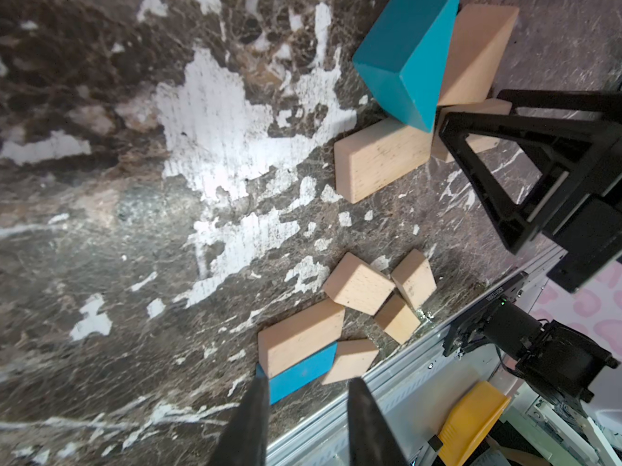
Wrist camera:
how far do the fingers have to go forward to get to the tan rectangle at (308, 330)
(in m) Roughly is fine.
That'd be 0.09 metres.

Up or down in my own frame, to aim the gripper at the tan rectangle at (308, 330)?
It's down in the gripper's frame.

